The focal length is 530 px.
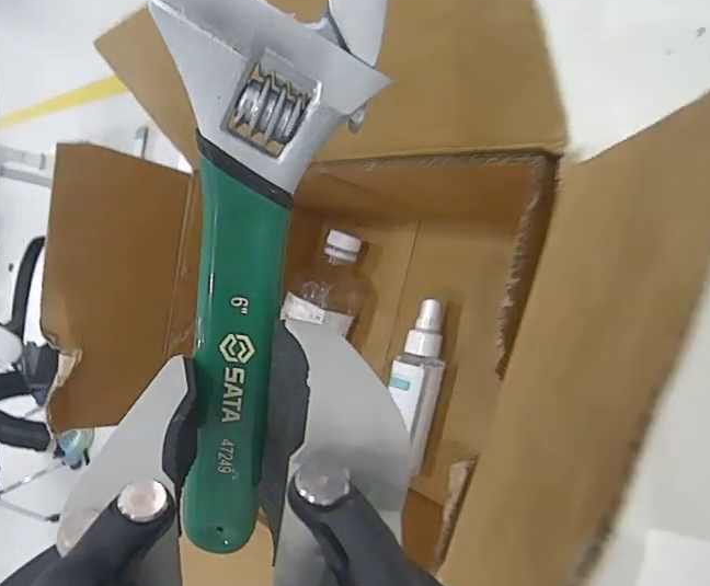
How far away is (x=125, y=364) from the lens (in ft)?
1.34

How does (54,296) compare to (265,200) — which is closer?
(265,200)

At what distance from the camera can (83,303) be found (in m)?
0.38

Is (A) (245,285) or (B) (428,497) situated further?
(B) (428,497)

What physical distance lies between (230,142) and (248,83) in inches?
0.42

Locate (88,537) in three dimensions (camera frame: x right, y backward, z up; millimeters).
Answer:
(-40, -69, -37)

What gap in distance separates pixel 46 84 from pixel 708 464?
11.881 feet

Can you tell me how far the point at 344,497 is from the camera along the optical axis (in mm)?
82

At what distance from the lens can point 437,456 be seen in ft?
1.38

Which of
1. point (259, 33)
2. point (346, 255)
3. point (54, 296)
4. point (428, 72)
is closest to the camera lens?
point (259, 33)

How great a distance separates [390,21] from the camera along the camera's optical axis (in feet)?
0.73

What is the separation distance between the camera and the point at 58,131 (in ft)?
9.17

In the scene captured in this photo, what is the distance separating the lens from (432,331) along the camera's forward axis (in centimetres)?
42.3

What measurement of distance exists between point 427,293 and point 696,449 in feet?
0.68

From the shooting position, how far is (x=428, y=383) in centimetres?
41.5

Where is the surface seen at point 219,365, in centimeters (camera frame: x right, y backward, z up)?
(-3.0, -11.2, -1.6)

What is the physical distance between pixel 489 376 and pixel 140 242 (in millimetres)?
288

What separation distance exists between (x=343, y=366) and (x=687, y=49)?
1.164 feet

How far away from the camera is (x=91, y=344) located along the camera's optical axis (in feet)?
1.26

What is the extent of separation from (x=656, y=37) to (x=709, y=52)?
0.109ft

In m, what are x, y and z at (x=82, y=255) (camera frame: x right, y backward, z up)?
(-0.206, -0.370, 0.031)

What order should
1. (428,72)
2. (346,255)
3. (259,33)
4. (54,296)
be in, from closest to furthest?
(259,33)
(428,72)
(54,296)
(346,255)

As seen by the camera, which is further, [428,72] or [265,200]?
[428,72]
